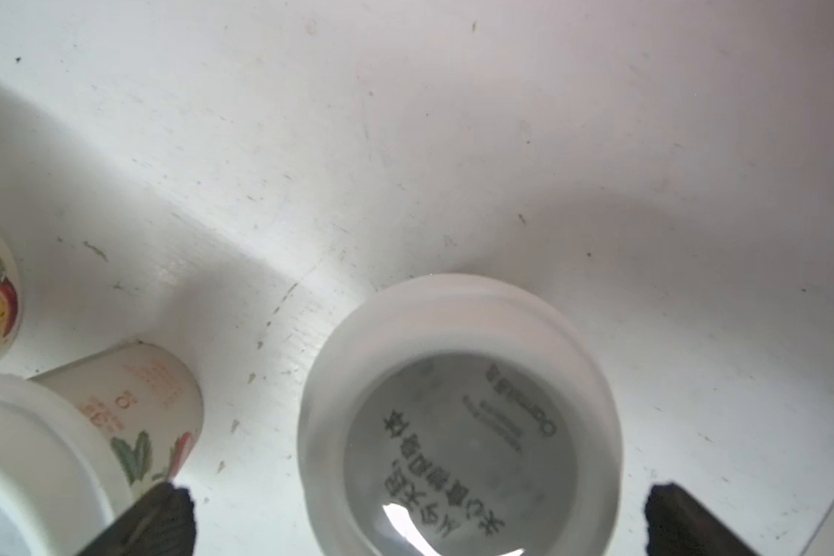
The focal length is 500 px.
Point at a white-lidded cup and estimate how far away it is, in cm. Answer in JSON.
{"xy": [483, 359], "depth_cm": 10.5}
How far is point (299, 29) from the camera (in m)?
0.164
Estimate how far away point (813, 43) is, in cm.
15.9
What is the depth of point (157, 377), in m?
0.162
